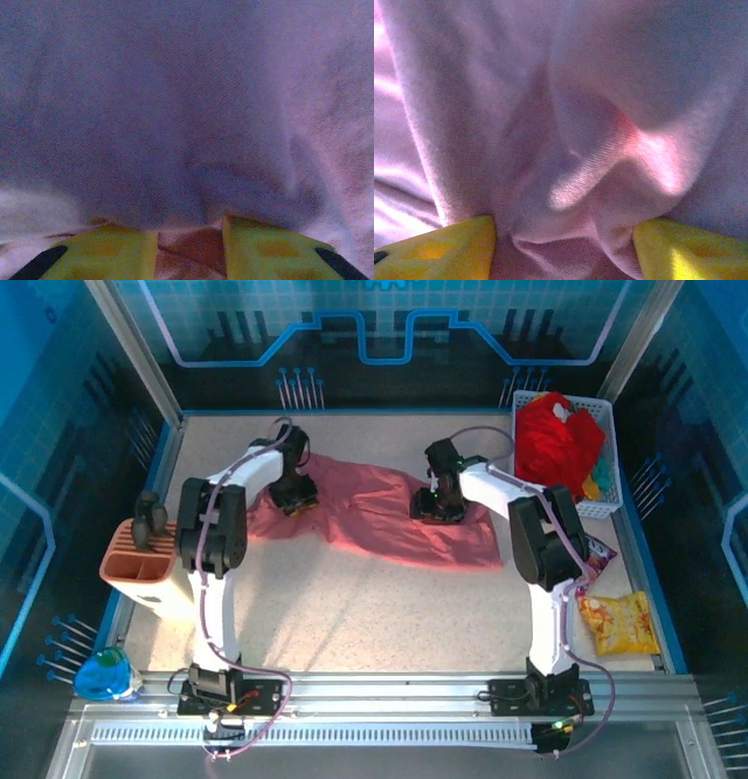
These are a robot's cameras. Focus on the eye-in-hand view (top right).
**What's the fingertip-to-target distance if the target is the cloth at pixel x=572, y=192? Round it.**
2 cm

